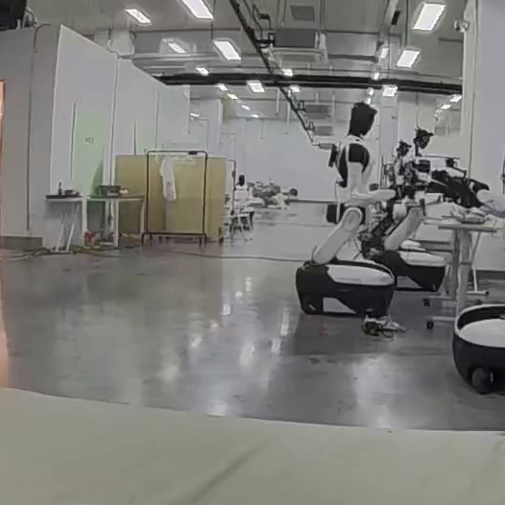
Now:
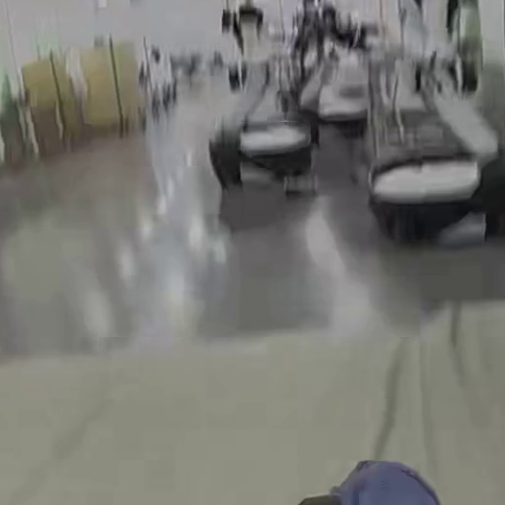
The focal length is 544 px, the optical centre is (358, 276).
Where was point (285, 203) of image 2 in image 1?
[365, 337]
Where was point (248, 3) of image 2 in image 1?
[357, 142]
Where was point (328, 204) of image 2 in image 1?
[405, 345]
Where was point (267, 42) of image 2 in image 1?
[368, 184]
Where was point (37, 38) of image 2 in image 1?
[135, 135]
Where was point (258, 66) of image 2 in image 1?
[356, 205]
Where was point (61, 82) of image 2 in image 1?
[152, 181]
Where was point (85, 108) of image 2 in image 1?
[169, 213]
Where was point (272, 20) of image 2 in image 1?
[374, 163]
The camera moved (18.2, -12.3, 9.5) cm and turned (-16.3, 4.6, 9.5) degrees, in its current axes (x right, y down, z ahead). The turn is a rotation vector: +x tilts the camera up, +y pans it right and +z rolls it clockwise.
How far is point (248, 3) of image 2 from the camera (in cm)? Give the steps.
In image 1: (357, 142)
Lens distortion: too large to triangulate
Estimated depth ≈ 327.6 cm
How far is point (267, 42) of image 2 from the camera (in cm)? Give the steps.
In image 1: (368, 184)
Lens distortion: too large to triangulate
Estimated depth ≈ 338.1 cm
